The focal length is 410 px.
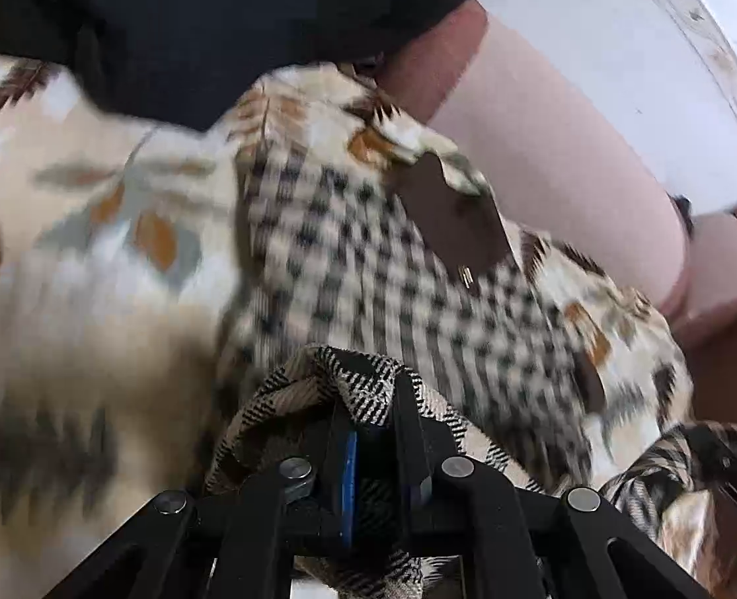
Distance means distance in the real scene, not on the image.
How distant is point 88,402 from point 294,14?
37.2cm

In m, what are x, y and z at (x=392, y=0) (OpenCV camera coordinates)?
(0.032, -0.417, 0.458)

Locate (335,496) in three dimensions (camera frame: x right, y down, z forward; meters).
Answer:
(-0.007, 0.039, 0.073)

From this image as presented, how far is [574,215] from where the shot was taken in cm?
62.3

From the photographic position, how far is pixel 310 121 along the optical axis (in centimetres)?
40.8

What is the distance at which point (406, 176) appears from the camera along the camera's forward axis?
43.2 centimetres

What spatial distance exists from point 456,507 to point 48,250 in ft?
0.855

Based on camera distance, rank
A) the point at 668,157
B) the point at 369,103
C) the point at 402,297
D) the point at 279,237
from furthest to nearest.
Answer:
the point at 668,157 → the point at 369,103 → the point at 402,297 → the point at 279,237

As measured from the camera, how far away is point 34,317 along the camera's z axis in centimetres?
17.6

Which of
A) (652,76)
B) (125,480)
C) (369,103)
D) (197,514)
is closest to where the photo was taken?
(197,514)

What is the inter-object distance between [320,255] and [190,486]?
6.61 inches

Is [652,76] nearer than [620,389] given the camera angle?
No

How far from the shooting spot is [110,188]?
0.785ft

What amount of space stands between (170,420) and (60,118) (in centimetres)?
26.4

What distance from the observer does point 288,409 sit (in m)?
0.120

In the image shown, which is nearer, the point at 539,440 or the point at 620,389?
the point at 539,440

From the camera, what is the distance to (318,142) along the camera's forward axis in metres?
0.403

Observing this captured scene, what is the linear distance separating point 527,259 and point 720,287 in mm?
641

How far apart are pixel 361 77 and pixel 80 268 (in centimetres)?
40.9

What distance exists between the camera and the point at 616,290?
674 mm

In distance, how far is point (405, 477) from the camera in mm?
79

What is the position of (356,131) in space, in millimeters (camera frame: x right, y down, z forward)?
(-14, -196, 450)

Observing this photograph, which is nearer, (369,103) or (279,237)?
(279,237)
